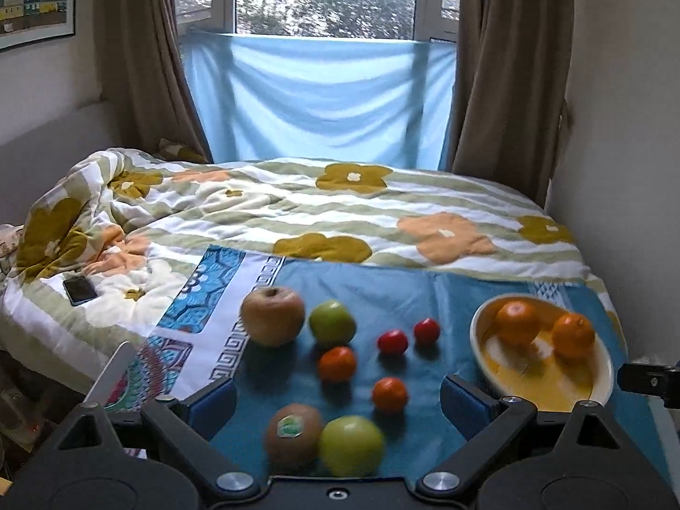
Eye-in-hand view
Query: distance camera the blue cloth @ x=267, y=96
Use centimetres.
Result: 146.4
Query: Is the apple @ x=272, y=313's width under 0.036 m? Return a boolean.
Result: False
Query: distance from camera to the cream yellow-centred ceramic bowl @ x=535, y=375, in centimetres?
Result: 36.5
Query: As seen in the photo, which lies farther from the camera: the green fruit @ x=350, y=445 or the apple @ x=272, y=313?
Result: apple
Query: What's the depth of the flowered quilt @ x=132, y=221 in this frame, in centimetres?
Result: 99.4
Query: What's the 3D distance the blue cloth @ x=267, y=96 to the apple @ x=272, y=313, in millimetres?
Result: 1519
